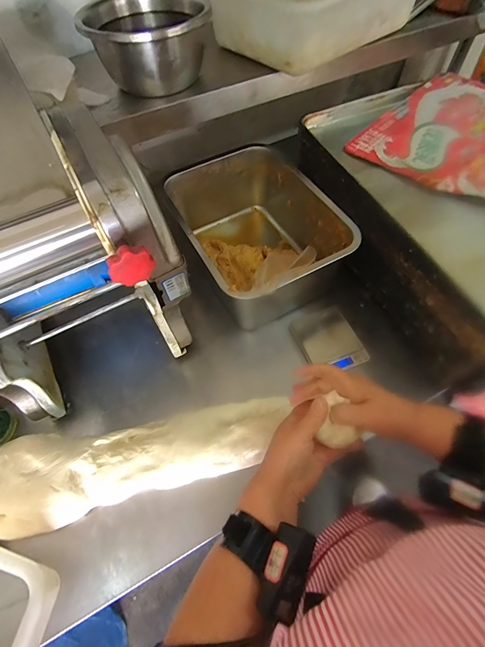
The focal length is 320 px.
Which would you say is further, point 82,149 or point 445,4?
point 445,4

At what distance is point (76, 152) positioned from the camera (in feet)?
1.106

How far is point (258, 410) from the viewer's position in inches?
20.83

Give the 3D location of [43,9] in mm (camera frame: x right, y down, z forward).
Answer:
(-342, -541, 559)

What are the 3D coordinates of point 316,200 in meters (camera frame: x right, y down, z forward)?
(0.141, -0.233, 0.616)

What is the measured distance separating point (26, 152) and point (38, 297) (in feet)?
0.683

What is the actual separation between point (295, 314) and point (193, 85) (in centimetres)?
44.6

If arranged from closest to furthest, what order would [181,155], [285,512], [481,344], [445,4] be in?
[285,512], [481,344], [445,4], [181,155]

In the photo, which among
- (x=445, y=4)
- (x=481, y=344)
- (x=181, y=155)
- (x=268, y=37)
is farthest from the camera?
(x=181, y=155)

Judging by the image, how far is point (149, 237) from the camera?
344mm

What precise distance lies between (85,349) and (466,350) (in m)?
0.669

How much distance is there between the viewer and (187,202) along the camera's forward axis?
71.1 cm

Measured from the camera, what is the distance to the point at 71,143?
344mm

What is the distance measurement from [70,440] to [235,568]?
0.329 meters

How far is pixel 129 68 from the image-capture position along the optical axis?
492 millimetres

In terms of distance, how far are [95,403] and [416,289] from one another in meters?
0.572

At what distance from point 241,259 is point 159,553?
52.6cm

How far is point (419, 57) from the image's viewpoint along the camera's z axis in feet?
3.308

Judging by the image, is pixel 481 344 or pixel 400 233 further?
pixel 400 233

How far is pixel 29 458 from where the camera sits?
456 millimetres

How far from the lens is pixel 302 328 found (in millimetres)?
616

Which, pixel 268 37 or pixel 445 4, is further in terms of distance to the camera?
pixel 445 4

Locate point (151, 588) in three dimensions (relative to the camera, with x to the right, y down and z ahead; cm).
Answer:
(-29.9, 87.0, 106.6)
